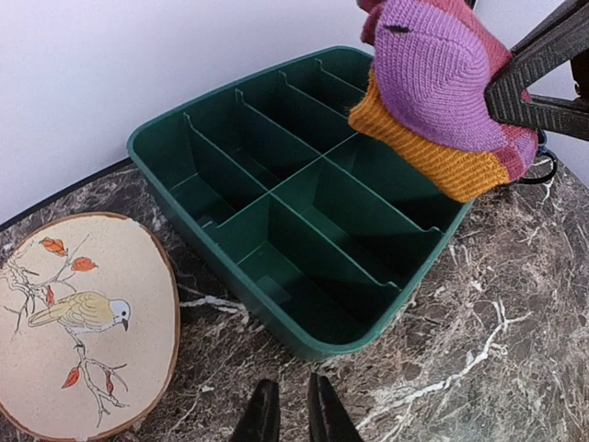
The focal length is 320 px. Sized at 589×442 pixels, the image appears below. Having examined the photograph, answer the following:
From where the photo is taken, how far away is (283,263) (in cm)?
26.8

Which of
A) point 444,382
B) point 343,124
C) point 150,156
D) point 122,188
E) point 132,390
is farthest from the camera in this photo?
point 122,188

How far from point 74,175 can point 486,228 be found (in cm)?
48.6

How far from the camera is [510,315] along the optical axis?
0.250m

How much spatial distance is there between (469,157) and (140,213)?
283 mm

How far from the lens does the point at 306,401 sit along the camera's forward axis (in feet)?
0.673

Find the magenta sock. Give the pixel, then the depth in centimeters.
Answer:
[433, 83], 9.0 centimeters

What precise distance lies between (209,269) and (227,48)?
0.255 m

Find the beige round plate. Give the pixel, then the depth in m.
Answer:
(92, 313), 0.216 m

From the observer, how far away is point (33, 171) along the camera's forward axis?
0.907ft

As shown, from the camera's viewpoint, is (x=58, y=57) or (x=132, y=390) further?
(x=58, y=57)

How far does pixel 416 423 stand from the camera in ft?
0.640

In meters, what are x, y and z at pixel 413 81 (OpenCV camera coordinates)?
(0.042, -0.047, 0.092)

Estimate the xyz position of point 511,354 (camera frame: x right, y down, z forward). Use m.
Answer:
(0.210, 0.123, 0.226)

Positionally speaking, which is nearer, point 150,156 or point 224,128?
point 150,156

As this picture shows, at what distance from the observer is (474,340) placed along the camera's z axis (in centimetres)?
23.5

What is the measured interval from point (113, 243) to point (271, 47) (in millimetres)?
299

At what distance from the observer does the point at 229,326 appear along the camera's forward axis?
235mm

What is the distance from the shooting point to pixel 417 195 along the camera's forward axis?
10.63 inches

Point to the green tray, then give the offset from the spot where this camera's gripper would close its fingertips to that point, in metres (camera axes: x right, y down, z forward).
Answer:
(304, 336), offset (0.007, 0.006, 0.063)
